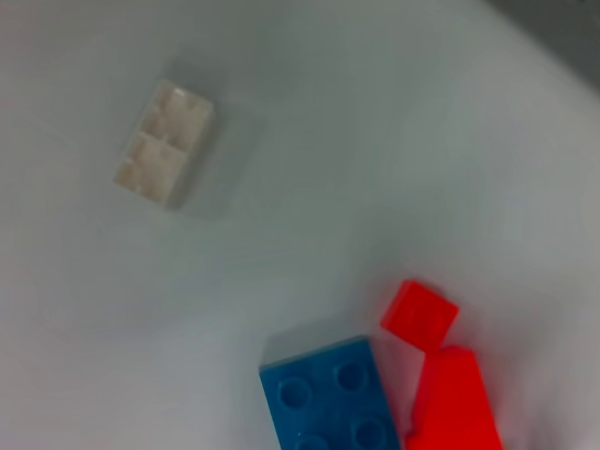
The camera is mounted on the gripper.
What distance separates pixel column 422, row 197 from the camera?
192mm, roughly.

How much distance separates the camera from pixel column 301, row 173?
About 191mm.

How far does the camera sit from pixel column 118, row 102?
Pixel column 118, row 102 sits about 189mm away.

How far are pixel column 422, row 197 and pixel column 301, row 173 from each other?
Roughly 36mm.

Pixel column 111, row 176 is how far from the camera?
Close to 187mm.

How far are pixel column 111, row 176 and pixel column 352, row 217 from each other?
Best guess: 69mm.

